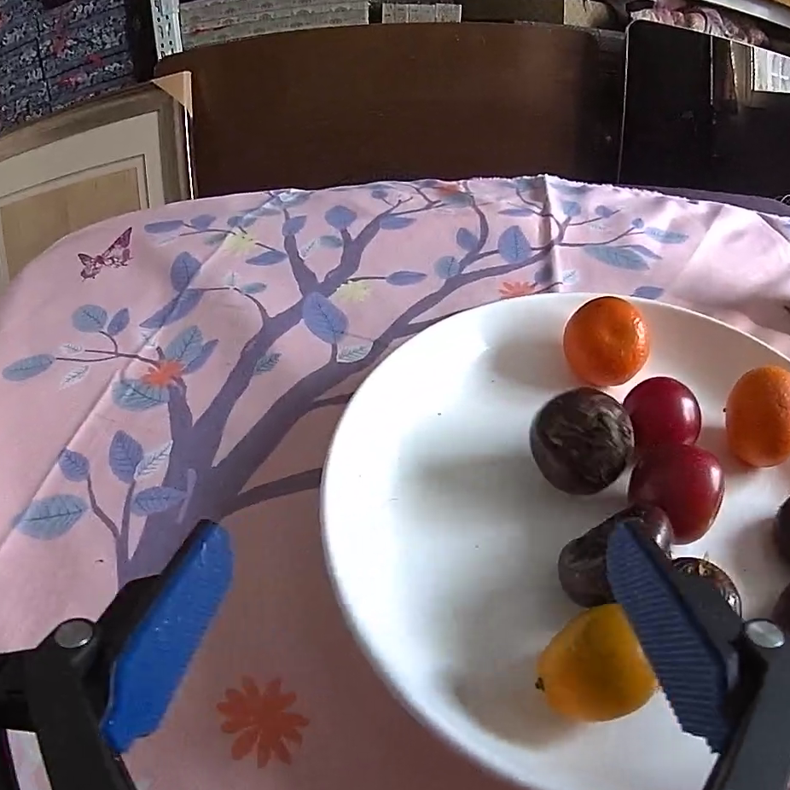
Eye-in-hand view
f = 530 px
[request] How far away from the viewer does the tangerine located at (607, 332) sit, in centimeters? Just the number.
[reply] 24.0
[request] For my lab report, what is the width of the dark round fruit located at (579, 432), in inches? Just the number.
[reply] 1.6
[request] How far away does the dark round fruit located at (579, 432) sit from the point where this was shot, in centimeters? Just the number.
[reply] 19.7
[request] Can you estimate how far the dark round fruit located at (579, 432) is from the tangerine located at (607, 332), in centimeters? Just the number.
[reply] 6.7
